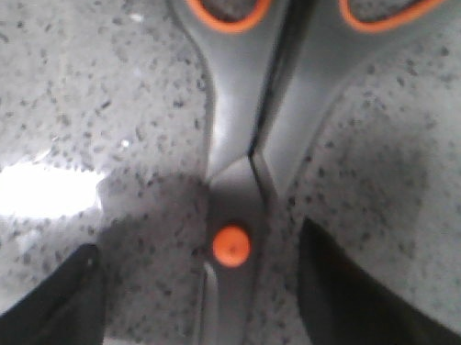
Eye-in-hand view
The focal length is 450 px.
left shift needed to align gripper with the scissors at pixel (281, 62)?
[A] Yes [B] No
[B] No
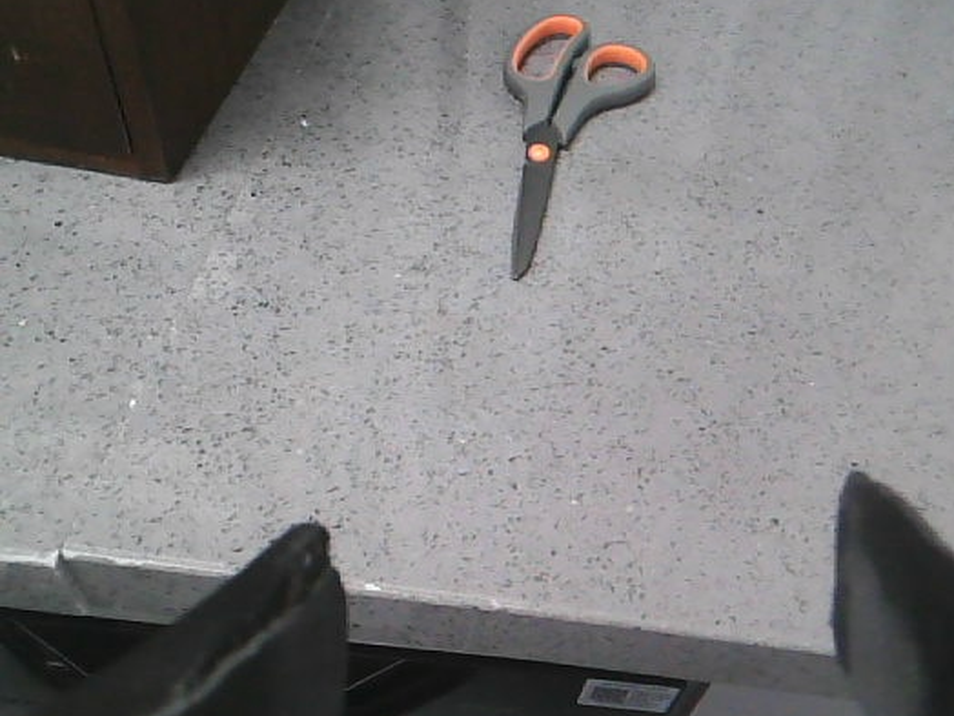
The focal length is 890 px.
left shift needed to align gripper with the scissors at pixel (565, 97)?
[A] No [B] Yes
[B] Yes
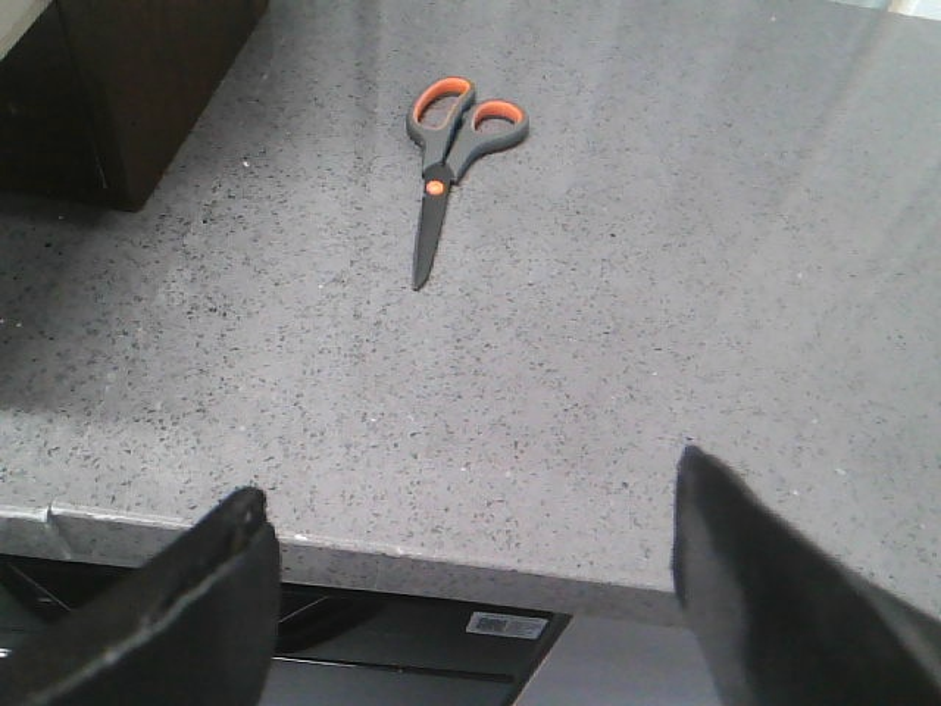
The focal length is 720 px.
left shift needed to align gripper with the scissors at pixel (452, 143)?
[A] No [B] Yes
[B] Yes
